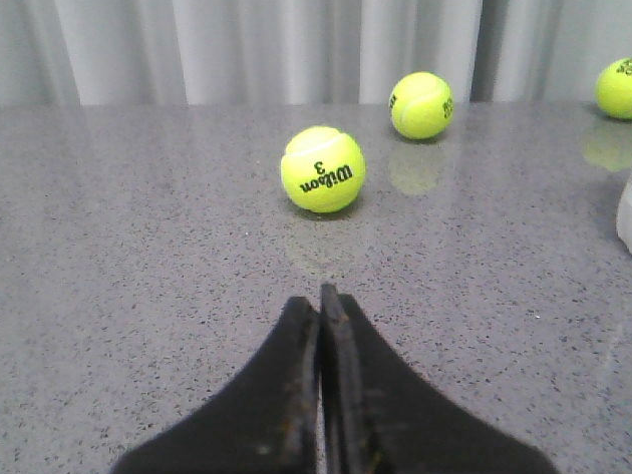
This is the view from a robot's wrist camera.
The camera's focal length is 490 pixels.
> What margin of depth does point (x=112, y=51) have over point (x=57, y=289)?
0.293m.
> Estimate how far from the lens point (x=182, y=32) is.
0.589m.
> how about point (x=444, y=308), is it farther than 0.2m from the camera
Yes.
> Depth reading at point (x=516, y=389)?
0.248m.
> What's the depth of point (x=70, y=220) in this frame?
0.398m.
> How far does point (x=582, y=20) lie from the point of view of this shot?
0.599m.
